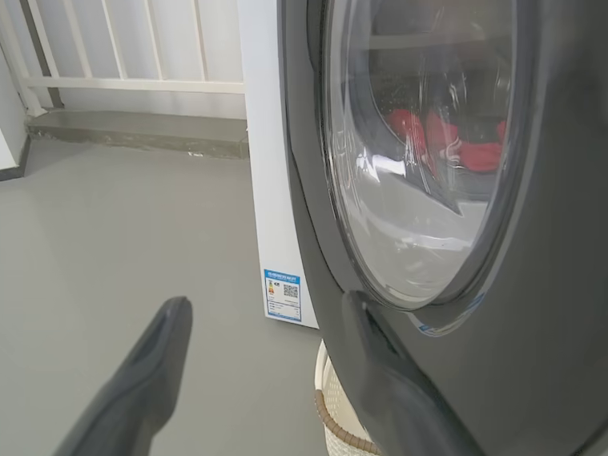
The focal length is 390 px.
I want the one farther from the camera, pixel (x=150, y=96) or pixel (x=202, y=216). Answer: It would be pixel (x=150, y=96).
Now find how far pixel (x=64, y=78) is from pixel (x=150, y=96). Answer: I get 29.8cm.
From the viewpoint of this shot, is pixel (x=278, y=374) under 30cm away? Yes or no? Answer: No
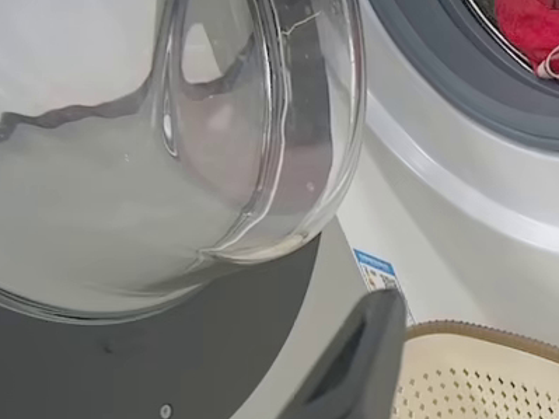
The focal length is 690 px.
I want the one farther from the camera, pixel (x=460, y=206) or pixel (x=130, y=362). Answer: It would be pixel (x=460, y=206).
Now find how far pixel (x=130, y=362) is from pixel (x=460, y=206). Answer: I get 28.1cm.
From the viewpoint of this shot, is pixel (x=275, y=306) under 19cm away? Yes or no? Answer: No
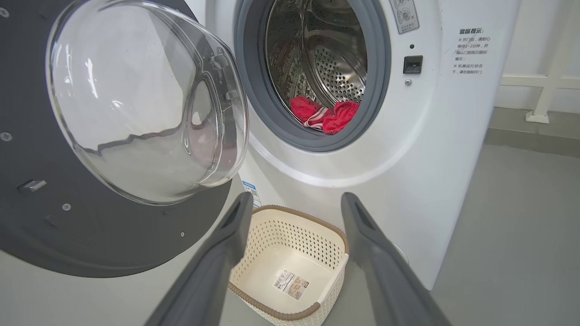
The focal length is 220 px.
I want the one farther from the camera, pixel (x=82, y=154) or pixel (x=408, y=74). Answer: It would be pixel (x=408, y=74).
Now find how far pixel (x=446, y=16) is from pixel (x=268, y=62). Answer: I get 38.2cm.
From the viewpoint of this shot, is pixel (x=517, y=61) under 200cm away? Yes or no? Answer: Yes
